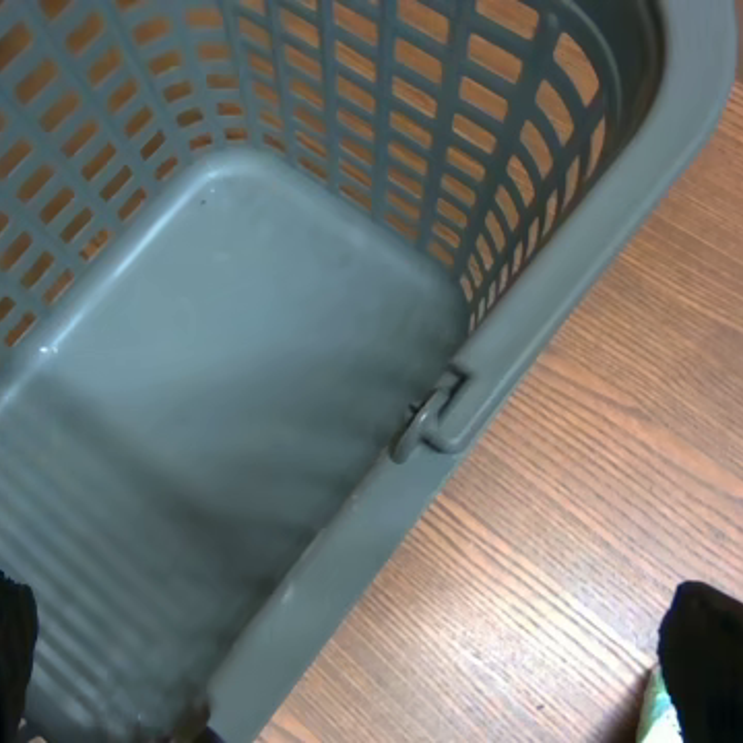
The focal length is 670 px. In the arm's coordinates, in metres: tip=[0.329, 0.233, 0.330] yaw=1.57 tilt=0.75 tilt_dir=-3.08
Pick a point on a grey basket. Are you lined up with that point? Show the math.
Grey basket: at (143, 259)
Spot straight below the gripper: (352, 595)
Error right in the image ≈ -0.151 m
Error up in the image ≈ 0.209 m
Image right, in the arm's axes = (cos(yaw), sin(yaw)) = (cos(1.57), sin(1.57)) = (0.001, 1.000)
Image up, in the arm's axes = (-sin(yaw), cos(yaw)) = (-1.000, 0.001)
Move = error right × image right + error up × image up = -0.151 × (0.001, 1.000) + 0.209 × (-1.000, 0.001) = (-0.209, -0.151) m
Target = tip + move = (0.329, 0.233) + (-0.209, -0.151) = (0.120, 0.082) m
Distance to move = √((-0.209)² + (-0.151)²) = 0.258 m
Lined up (within 0.02 m)? 0.258 ≥ 0.02, so no
